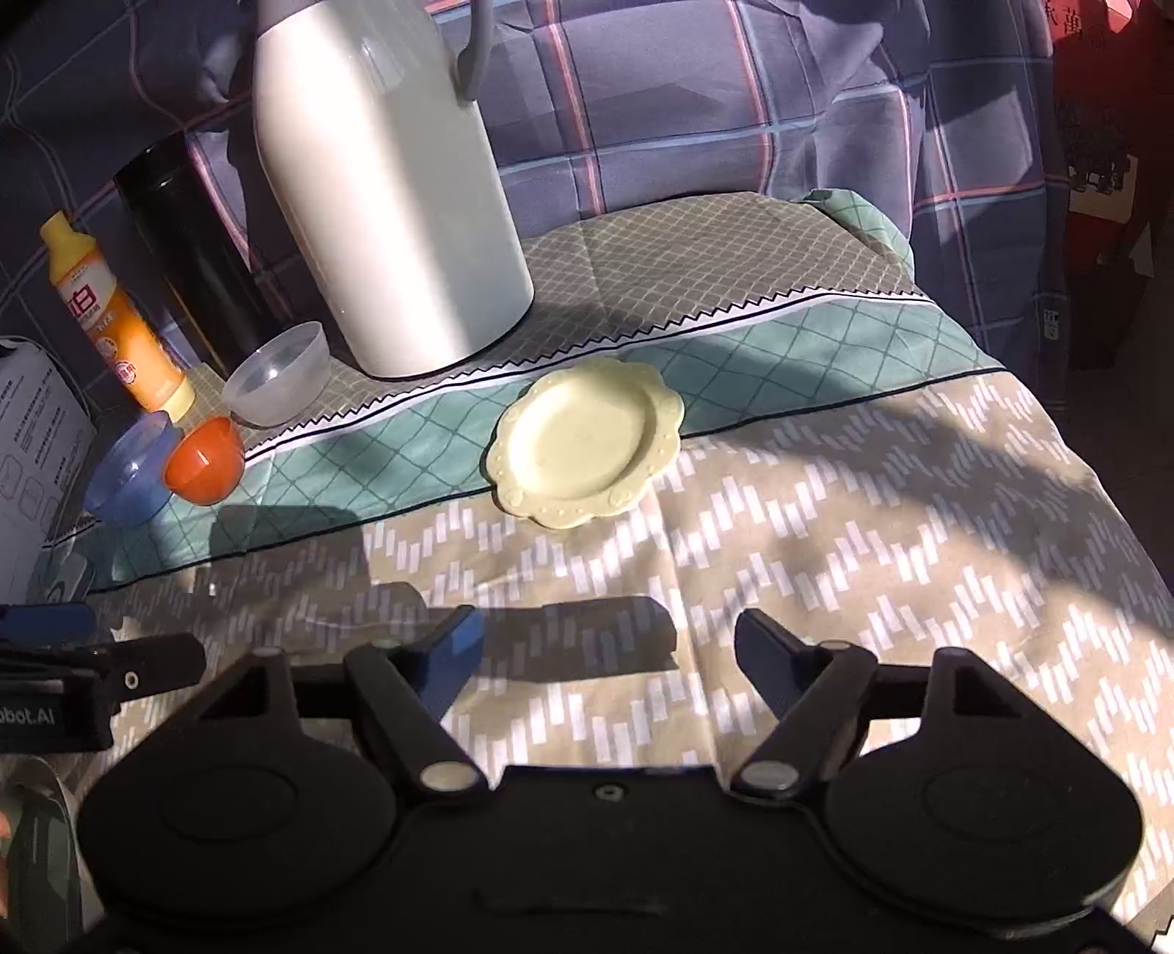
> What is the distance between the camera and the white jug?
9.7 inches
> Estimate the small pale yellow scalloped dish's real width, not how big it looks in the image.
4.0 inches
